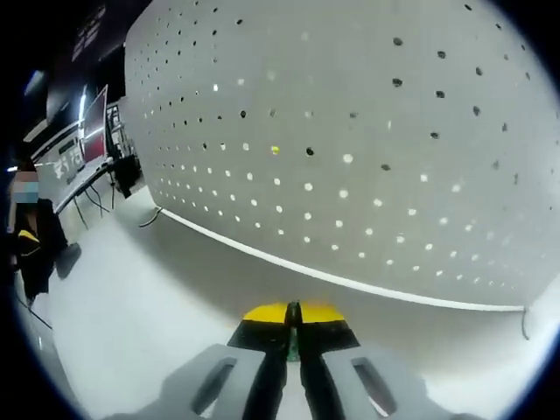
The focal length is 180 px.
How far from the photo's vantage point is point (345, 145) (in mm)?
104

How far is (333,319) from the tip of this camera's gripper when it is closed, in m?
0.050

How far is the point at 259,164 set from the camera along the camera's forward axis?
139mm

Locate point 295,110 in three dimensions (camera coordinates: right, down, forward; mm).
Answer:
(3, -65, 103)

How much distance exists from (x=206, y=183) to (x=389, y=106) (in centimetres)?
18.0

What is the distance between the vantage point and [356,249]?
14.6 cm

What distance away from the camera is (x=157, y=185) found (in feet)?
0.817

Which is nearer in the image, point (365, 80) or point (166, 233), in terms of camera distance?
point (365, 80)

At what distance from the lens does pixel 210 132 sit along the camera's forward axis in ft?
0.461

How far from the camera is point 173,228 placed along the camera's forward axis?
25.6 cm

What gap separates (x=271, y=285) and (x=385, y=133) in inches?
6.63

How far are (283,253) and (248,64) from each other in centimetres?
17.3

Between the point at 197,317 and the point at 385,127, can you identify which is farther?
the point at 197,317

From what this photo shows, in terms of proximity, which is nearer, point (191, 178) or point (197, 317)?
point (197, 317)

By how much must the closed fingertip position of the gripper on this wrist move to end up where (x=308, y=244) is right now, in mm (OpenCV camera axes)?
(4, -28, 39)

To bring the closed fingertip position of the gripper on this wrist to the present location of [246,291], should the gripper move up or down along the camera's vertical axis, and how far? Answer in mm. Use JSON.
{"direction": "down", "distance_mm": 24}

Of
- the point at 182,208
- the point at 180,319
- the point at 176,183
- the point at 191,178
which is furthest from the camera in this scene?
the point at 182,208

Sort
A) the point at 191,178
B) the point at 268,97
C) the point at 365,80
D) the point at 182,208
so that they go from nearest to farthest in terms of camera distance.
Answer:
the point at 365,80
the point at 268,97
the point at 191,178
the point at 182,208

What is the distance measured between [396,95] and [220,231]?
0.744 feet

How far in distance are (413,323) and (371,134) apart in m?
0.174

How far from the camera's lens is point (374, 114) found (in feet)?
0.279

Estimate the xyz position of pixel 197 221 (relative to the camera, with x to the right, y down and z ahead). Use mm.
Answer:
(-133, 10, 239)

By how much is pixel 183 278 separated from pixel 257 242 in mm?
103

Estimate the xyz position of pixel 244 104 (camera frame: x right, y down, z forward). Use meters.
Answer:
(-0.033, -0.079, 0.113)

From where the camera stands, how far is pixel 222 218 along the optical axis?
0.203 m

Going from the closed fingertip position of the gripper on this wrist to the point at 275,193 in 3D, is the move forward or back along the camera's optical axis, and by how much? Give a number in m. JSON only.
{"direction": "forward", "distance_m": 0.022}

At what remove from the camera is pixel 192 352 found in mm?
115
